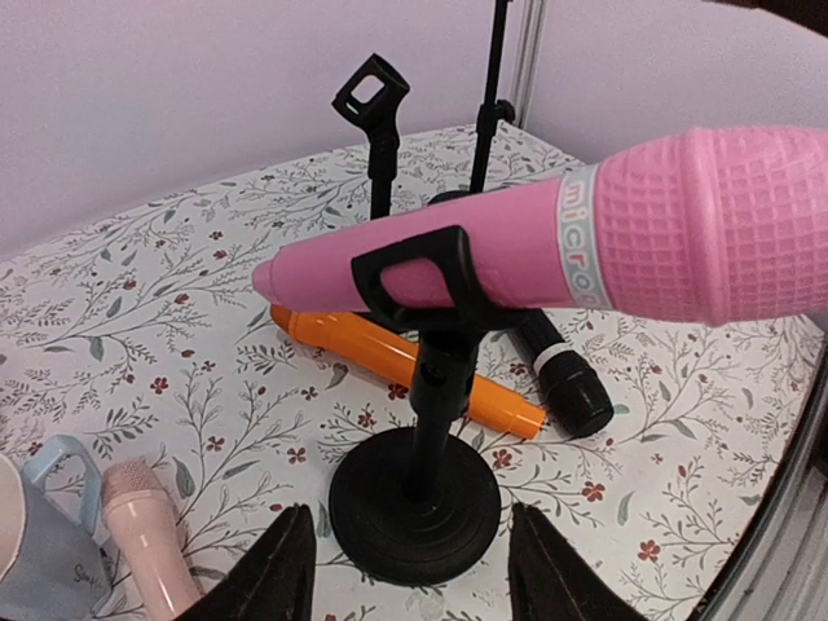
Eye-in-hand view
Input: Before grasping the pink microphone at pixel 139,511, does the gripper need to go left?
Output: yes
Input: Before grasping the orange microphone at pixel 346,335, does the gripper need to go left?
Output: yes
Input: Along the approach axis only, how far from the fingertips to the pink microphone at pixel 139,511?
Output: approximately 2.8 inches
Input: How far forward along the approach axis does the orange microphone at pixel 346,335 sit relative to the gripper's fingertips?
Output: approximately 9.1 inches
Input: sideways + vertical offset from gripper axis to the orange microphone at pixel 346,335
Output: left: 2.0 inches, down: 3.1 inches
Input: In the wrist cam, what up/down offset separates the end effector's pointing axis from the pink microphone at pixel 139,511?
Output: down: 4.3 inches
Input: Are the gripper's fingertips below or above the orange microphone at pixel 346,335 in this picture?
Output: below
